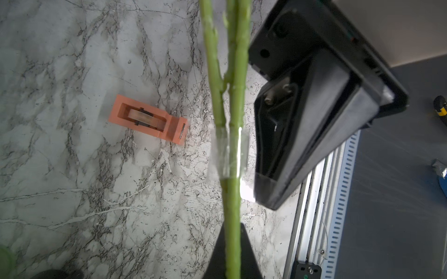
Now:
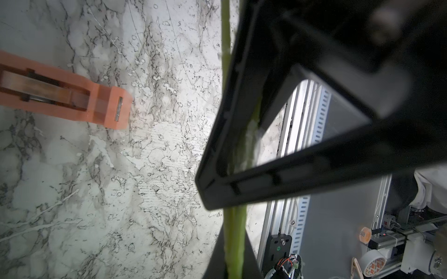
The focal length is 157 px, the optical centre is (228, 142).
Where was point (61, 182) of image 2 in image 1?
[140, 178]
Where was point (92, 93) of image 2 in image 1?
[167, 121]
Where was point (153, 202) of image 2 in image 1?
[194, 204]
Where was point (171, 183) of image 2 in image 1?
[208, 190]
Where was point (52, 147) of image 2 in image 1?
[139, 154]
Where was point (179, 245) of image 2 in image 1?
[210, 246]
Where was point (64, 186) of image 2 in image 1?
[141, 181]
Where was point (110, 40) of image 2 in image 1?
[180, 88]
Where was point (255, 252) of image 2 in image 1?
[281, 275]
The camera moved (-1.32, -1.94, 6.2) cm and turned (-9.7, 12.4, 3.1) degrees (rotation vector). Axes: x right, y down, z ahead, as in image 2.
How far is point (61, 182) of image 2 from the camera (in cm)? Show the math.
Match in image 1: (140, 178)
Lens distortion: small
Corrected for the turn = (140, 178) rotated by (9.7, -12.4, -3.1) degrees = (94, 161)
Parallax in x = 94 − 61 = 33 px
Pixels from centre = 94 − 228 = -134 px
Depth = (focal length × move right − pixels from centre × move ahead) ÷ parallax = (157 × (-1.32) − (-134) × 6.2) ÷ 33 = (-207.24 − (-830.8)) ÷ 33 = 623.56 ÷ 33 = 18.9 cm
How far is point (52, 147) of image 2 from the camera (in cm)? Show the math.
Match in image 1: (139, 154)
Lens distortion: small
Corrected for the turn = (139, 154) rotated by (9.7, -12.4, -3.1) degrees = (87, 134)
Parallax in x = 87 − 52 = 35 px
Pixels from centre = 87 − 228 = -141 px
Depth = (focal length × move right − pixels from centre × move ahead) ÷ parallax = (157 × (-1.32) − (-141) × 6.2) ÷ 35 = (-207.24 − (-874.2)) ÷ 35 = 666.96 ÷ 35 = 19.1 cm
